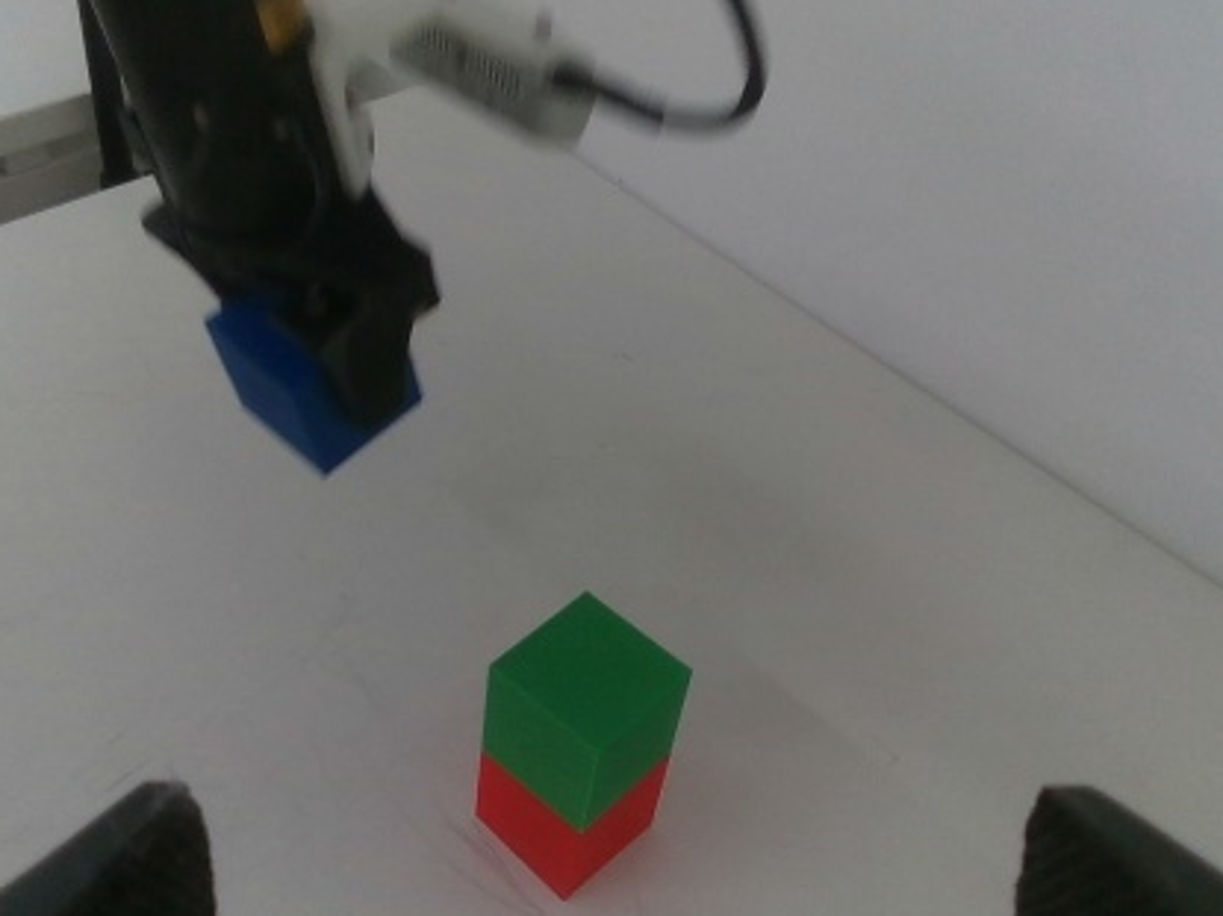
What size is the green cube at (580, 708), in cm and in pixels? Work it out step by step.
Physical size ≈ 6.7 cm
Opposite edges: (519, 777), (645, 637)
Apparent size = sqrt((645 - 519)^2 + (777 - 637)^2) = 188 px
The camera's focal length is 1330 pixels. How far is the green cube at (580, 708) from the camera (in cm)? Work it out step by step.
Depth = focal length * physical size / apparent size = 1330 * 6.7 / 188 = 47.4 cm
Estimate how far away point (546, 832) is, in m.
0.477
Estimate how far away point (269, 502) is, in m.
0.624
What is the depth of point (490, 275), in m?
0.753
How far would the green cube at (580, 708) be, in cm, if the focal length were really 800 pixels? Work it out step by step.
Depth = focal length * physical size / apparent size = 800 * 6.7 / 188 = 28.5 cm
